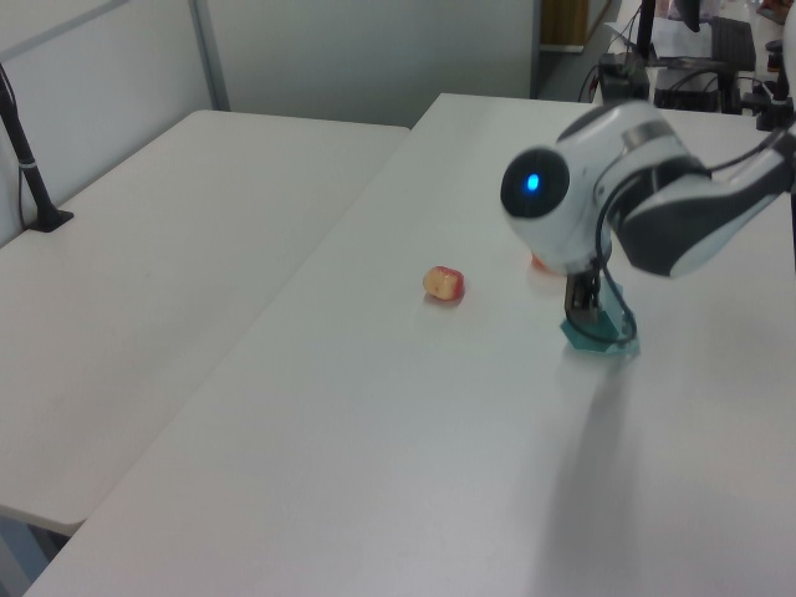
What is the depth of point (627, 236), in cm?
71.2
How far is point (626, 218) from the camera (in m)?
0.71
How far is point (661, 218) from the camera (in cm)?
68.0
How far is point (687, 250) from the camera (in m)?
0.68
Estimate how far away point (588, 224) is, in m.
0.75
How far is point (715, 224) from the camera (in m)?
0.67
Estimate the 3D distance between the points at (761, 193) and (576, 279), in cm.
26.0
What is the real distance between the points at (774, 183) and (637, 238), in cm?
12.6
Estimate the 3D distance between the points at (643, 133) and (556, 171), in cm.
9.3
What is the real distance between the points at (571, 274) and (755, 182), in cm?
24.5
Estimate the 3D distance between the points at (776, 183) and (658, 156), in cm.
10.4
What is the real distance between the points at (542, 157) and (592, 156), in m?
0.05
